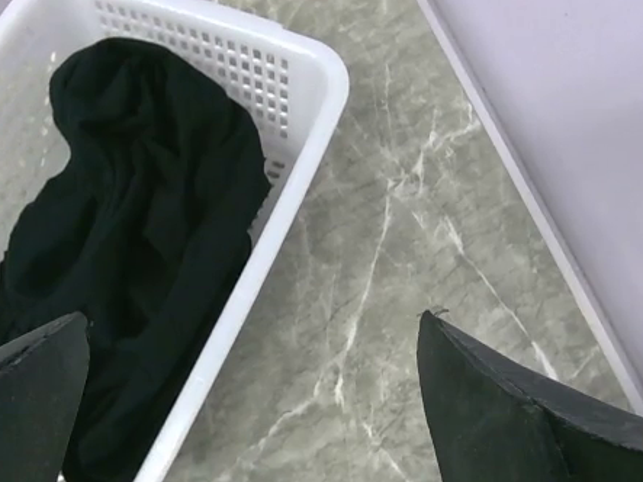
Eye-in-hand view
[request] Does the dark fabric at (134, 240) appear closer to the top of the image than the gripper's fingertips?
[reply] Yes.
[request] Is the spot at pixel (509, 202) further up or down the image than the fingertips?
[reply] In the image, the spot at pixel (509, 202) appears further up.
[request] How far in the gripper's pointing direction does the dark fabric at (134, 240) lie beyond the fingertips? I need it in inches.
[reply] It's 6.6 inches.
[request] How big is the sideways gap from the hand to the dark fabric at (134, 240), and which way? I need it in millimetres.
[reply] Just about 85 millimetres to the left.
